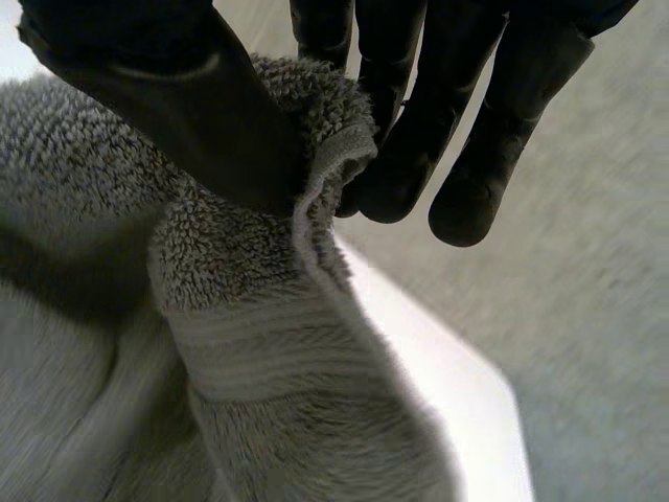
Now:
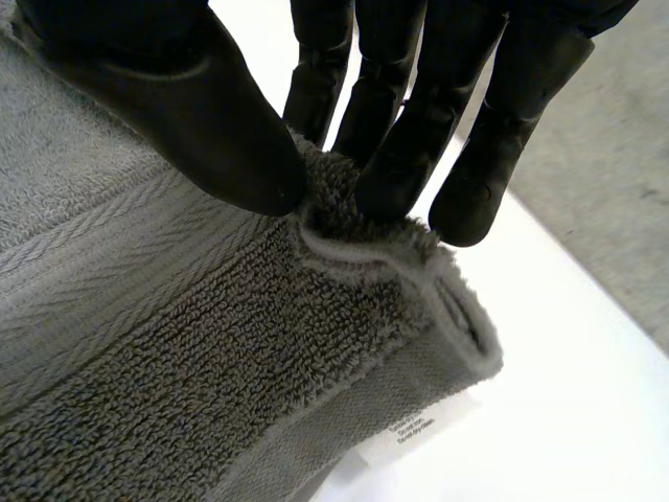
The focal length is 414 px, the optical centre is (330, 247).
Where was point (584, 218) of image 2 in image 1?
[401, 257]
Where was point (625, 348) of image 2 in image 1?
[440, 349]
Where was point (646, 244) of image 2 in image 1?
[444, 270]
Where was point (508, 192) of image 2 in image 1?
[345, 245]
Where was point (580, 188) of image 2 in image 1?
[394, 236]
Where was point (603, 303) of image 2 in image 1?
[424, 319]
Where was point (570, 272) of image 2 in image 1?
[397, 299]
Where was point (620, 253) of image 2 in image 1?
[430, 280]
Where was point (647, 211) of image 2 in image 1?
[439, 247]
